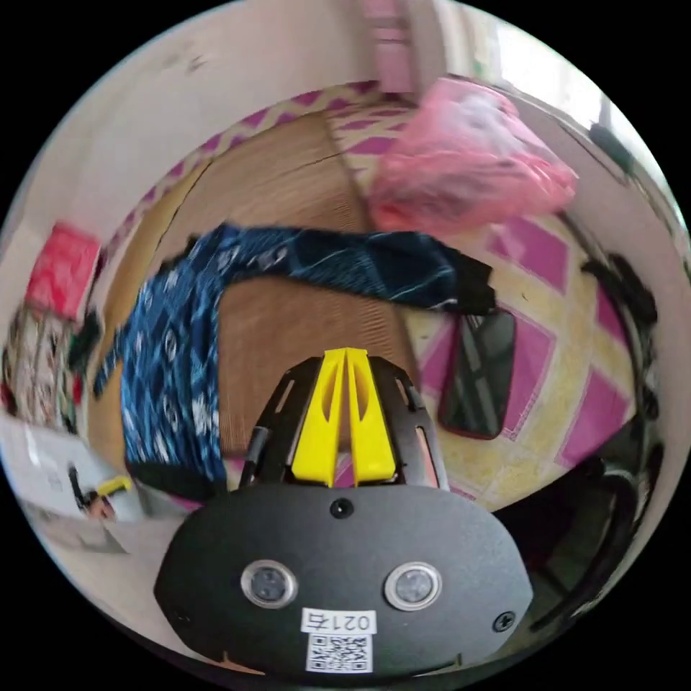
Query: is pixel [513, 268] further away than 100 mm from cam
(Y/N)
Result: Y
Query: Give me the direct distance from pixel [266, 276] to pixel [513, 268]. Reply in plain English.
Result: It comes to 422 mm.
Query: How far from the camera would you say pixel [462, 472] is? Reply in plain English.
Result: Roughly 206 mm from the viewpoint.
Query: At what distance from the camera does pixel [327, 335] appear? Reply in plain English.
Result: That's 277 mm.
